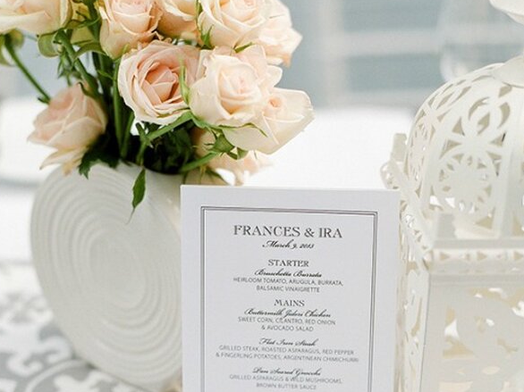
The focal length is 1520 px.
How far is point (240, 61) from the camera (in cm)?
95.2
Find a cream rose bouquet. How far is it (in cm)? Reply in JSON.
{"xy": [136, 50], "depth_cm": 97.9}
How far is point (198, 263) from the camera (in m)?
0.992
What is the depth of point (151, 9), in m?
0.987
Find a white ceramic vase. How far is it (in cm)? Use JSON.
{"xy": [113, 270], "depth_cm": 110.2}
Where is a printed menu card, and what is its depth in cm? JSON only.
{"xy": [289, 328], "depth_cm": 99.2}
